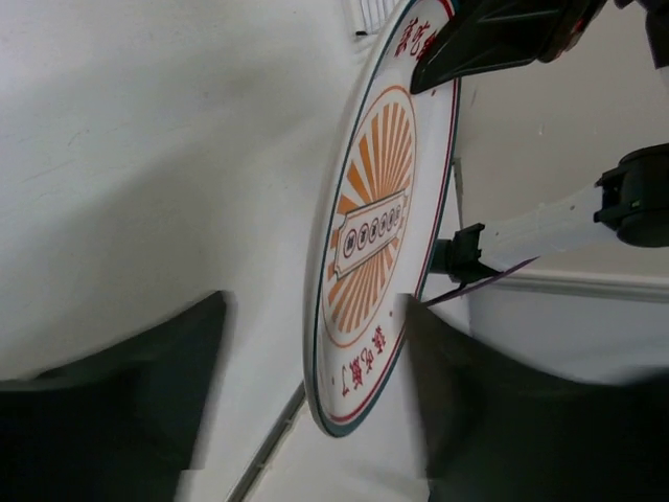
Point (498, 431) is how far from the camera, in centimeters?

6 cm

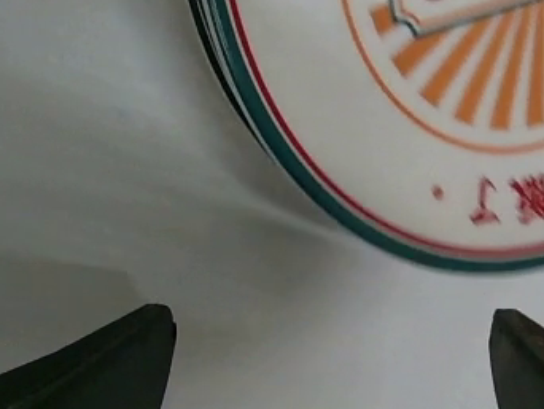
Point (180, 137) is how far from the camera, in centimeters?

16 cm

